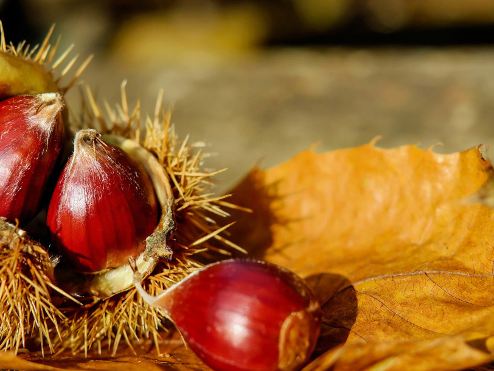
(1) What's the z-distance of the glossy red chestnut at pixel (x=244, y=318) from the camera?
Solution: about 0.116 meters
